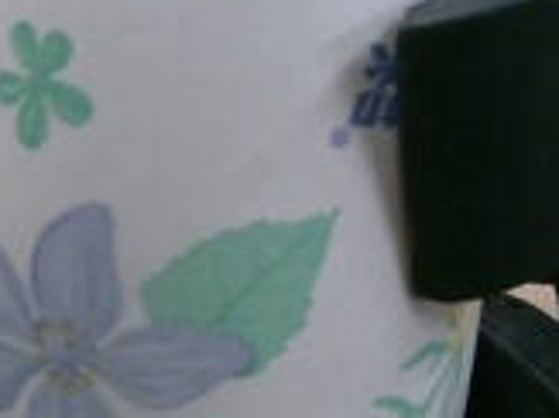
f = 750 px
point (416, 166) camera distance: 0.05 m.
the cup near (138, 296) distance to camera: 0.05 m.
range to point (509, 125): 0.06 m.
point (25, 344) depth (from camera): 0.05 m.
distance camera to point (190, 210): 0.05 m.
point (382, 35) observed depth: 0.05 m.
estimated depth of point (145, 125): 0.05 m.
